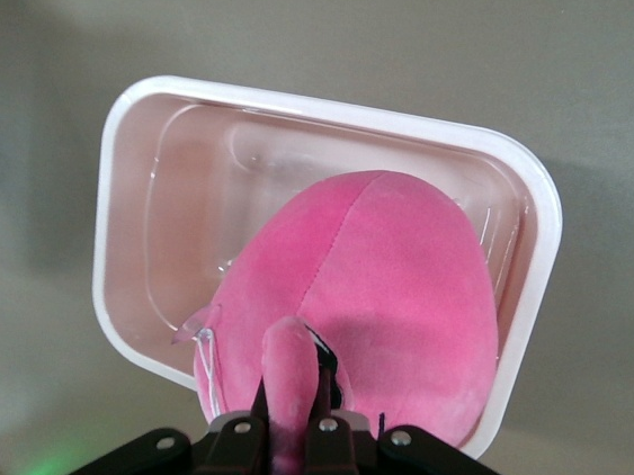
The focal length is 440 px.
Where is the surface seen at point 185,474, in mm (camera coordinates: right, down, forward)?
(-32, 58, 107)

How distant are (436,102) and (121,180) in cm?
27.4

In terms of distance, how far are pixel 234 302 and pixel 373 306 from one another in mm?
59

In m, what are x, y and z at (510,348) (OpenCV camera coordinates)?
(0.117, 0.067, 0.260)

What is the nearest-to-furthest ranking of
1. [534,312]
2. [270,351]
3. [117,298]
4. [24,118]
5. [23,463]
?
[270,351]
[534,312]
[117,298]
[24,118]
[23,463]

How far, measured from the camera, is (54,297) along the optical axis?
1.952 ft

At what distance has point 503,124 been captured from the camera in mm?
366

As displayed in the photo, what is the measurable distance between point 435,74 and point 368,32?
0.07 metres

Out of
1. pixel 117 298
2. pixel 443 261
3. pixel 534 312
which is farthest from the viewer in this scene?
pixel 117 298

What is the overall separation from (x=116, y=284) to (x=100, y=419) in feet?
1.12

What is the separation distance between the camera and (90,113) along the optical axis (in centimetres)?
51.5

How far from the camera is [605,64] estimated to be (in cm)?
33.3

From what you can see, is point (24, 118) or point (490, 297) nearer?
point (490, 297)

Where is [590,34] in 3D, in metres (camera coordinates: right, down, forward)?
(0.214, -0.159, 0.333)

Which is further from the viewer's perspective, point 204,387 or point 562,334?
point 562,334

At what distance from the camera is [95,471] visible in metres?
0.10

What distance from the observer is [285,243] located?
0.659 feet

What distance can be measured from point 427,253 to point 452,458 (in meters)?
0.11

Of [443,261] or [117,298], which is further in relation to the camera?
[117,298]

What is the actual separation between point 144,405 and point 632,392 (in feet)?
1.78

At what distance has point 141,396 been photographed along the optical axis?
0.57 metres

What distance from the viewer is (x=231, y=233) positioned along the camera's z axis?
46.9cm

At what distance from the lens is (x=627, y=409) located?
0.37 m
